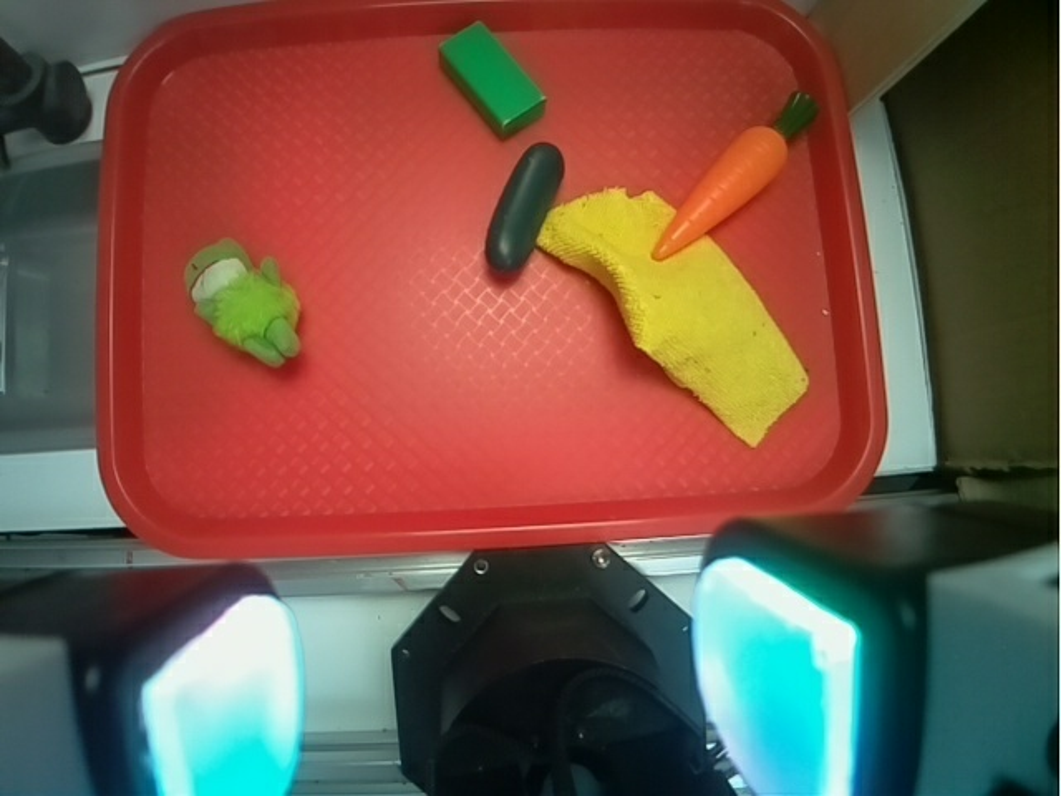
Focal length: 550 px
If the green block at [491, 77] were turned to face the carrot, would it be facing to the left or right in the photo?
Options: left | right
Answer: right
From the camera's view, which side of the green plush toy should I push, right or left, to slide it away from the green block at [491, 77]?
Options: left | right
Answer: right
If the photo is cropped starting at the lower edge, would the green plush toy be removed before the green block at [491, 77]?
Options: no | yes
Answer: yes
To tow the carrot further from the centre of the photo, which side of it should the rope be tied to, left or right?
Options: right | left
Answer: right
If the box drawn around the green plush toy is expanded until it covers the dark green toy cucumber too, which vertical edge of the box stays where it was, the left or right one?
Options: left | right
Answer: left
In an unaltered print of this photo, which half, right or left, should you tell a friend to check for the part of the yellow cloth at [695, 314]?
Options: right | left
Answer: right
